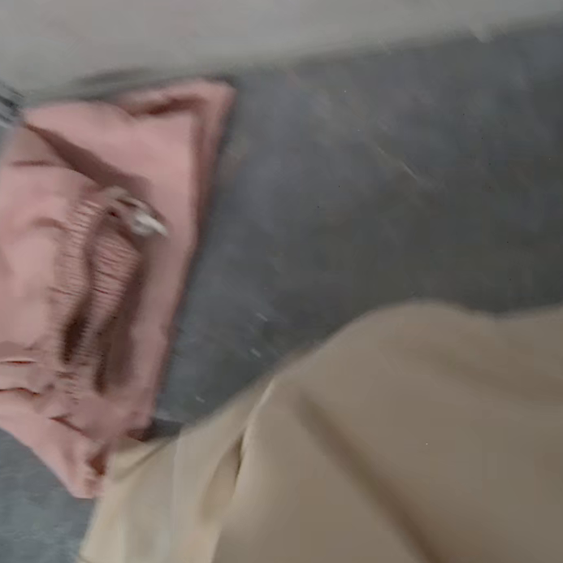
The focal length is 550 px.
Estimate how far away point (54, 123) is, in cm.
56.4
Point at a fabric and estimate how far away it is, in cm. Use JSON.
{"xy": [59, 328], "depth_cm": 47.3}
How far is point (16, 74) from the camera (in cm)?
62.4
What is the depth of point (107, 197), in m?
0.481
